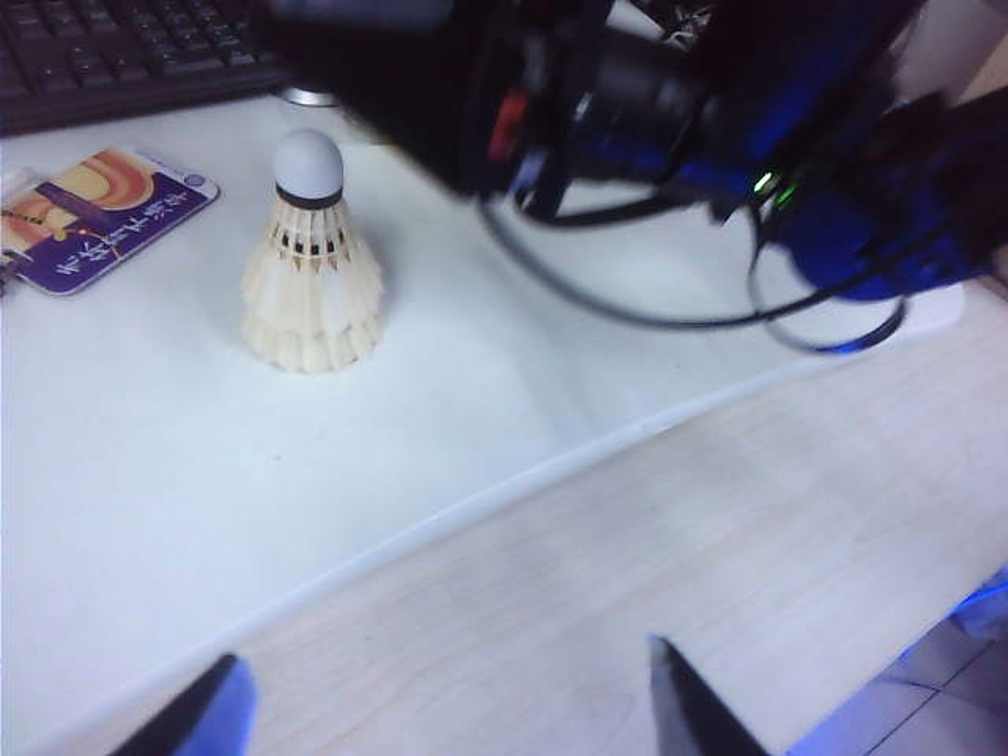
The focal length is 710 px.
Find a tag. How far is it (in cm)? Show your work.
Location: (88, 219)
Endpoints: (20, 261), (169, 165)
Size in pixels = sqrt((169 - 20)^2 + (261 - 165)^2) = 177 px
Actual size ≈ 9.8 cm
Depth = focal length * actual size / size in pixels = 710 * 9.8 / 177 = 39.3 cm
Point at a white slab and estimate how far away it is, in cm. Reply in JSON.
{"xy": [191, 487], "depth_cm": 29.7}
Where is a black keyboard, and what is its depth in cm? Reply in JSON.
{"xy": [82, 62], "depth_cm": 41.2}
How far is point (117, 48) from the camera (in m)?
0.43
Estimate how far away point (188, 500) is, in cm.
29.3
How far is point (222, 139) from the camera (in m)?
0.44
